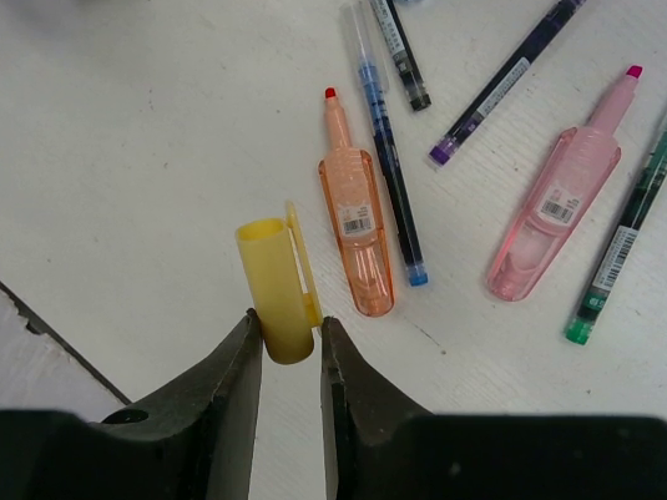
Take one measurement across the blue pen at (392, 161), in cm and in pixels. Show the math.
True span: about 14.3 cm
Edge pixels: (351, 2), (424, 283)
Apparent span = sqrt((424 - 351)^2 + (283 - 2)^2) = 290 px
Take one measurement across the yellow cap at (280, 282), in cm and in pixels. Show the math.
True span: about 4.2 cm
Edge pixels: (264, 220), (302, 360)
Apparent span = sqrt((302 - 264)^2 + (360 - 220)^2) = 145 px
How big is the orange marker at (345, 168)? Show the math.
True span: about 11.6 cm
Edge pixels: (329, 89), (375, 315)
Apparent span = sqrt((375 - 329)^2 + (315 - 89)^2) = 231 px
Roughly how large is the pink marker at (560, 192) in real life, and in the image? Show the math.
True span: about 11.6 cm
Edge pixels: (495, 293), (641, 69)
Apparent span = sqrt((641 - 495)^2 + (293 - 69)^2) = 267 px
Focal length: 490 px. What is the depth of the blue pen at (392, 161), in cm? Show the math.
Distance = focal length * true span / apparent span = 490 * 14.3 / 290 = 24.2 cm
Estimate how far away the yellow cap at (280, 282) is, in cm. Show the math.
Distance = focal length * true span / apparent span = 490 * 4.2 / 145 = 14.2 cm
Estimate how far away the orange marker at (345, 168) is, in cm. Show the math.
Distance = focal length * true span / apparent span = 490 * 11.6 / 231 = 24.6 cm
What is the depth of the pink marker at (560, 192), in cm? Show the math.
Distance = focal length * true span / apparent span = 490 * 11.6 / 267 = 21.3 cm
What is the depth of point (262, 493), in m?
0.297
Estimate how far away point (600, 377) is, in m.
0.240
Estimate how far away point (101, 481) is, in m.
0.046
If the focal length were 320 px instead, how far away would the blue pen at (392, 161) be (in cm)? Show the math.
Distance = focal length * true span / apparent span = 320 * 14.3 / 290 = 15.8 cm
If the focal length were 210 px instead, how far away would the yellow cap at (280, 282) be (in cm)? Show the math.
Distance = focal length * true span / apparent span = 210 * 4.2 / 145 = 6.1 cm
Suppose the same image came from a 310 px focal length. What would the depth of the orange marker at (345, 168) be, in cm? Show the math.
Distance = focal length * true span / apparent span = 310 * 11.6 / 231 = 15.6 cm
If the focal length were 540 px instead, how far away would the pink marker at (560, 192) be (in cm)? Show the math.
Distance = focal length * true span / apparent span = 540 * 11.6 / 267 = 23.5 cm
